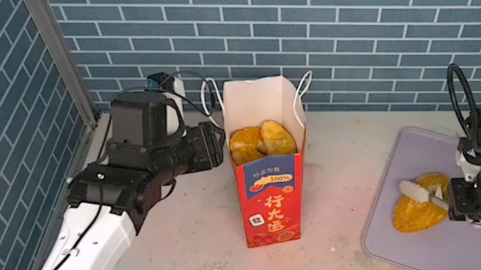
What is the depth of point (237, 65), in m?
1.18
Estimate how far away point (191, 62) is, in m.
1.17
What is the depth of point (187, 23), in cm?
108.4
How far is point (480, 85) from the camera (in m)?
1.22
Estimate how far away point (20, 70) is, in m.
0.98
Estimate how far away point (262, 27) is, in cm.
108.3
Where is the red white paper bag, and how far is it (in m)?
(262, 120), 1.021 m
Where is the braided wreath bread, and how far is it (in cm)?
(243, 149), 97.1 cm
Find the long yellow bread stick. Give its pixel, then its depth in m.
(274, 139), 0.987 m
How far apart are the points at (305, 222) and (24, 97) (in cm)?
63.6
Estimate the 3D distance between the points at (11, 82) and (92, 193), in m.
0.58
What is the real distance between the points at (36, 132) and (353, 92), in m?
0.74
